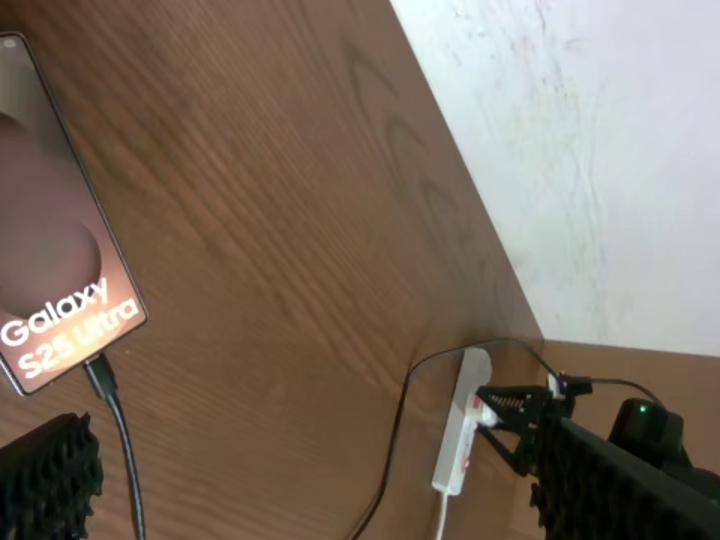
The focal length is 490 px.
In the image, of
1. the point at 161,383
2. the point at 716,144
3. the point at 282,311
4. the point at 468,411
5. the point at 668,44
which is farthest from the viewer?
the point at 468,411

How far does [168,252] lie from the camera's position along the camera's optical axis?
0.30m

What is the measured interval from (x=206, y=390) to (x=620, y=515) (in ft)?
0.98

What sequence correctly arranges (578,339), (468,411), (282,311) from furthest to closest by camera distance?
(578,339)
(468,411)
(282,311)

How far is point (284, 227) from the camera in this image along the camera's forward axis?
0.40 metres

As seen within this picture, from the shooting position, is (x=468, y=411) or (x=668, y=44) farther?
(x=468, y=411)

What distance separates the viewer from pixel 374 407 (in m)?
0.53

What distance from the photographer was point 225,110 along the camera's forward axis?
1.107ft

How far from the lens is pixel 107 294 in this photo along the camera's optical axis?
0.26 m

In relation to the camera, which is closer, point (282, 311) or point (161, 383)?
point (161, 383)

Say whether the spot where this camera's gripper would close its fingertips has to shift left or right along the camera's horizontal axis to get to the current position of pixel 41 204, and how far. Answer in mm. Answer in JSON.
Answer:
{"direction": "left", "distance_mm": 151}

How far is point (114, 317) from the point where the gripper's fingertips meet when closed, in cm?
21.4

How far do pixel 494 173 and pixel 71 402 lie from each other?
610 mm

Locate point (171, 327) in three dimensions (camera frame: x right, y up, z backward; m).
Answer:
(-0.123, -0.038, -0.309)

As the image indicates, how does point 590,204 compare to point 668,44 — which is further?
point 590,204

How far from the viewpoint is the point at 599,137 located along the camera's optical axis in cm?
60.3

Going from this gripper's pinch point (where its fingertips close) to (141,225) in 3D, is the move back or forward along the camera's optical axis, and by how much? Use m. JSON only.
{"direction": "forward", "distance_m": 0.193}

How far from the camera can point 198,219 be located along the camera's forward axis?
0.32m

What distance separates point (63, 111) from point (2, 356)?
12.9cm

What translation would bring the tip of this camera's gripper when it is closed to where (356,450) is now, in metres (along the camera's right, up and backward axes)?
(0.003, -0.153, -0.409)

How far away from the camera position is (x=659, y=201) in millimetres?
670

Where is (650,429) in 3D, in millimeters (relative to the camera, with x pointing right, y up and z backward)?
(335, -186, -587)

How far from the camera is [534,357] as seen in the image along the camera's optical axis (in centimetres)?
108.9

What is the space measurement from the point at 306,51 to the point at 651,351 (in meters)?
0.98

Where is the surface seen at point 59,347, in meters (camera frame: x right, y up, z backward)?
(-0.157, -0.040, -0.241)

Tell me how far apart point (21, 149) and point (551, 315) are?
101.3 centimetres

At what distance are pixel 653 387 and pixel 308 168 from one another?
36.28 inches
